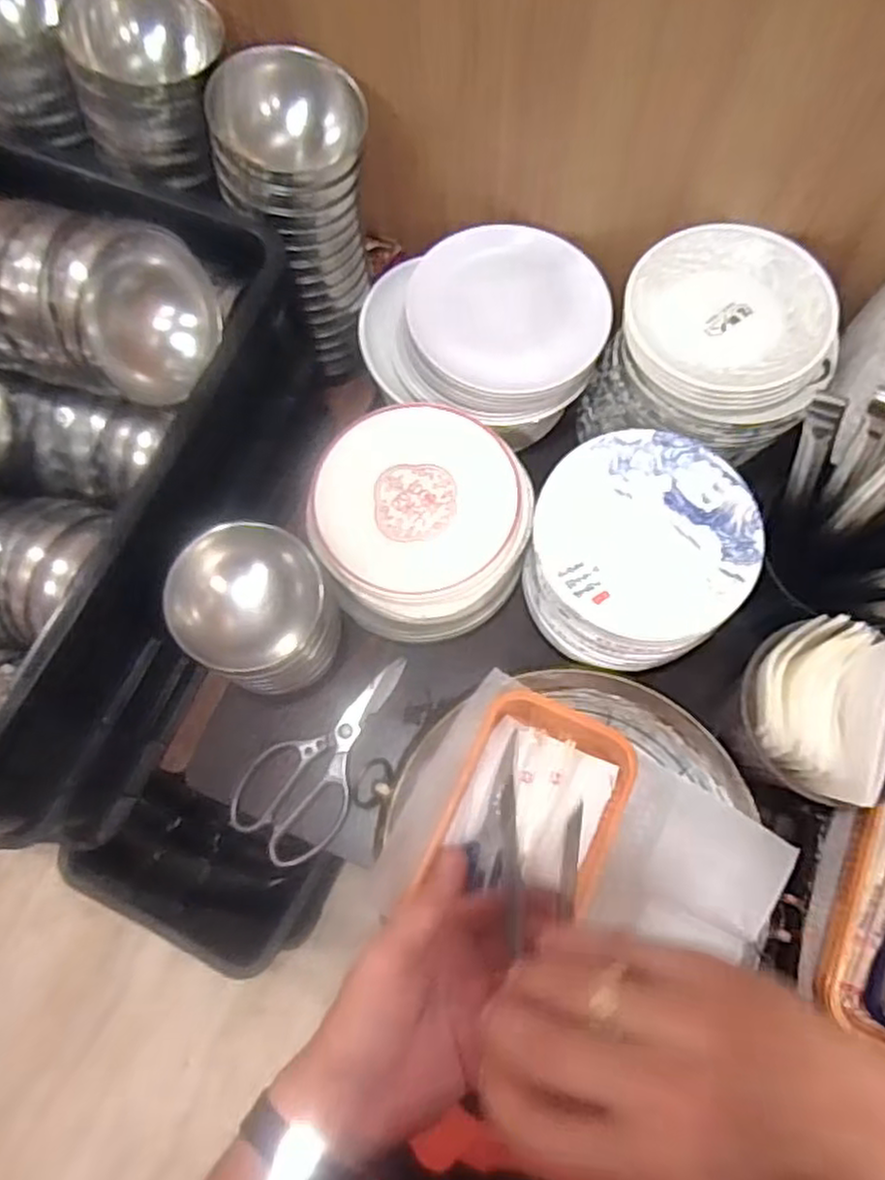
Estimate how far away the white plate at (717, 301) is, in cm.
59.2
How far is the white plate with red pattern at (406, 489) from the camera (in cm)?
62.9
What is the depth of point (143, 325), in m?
0.48
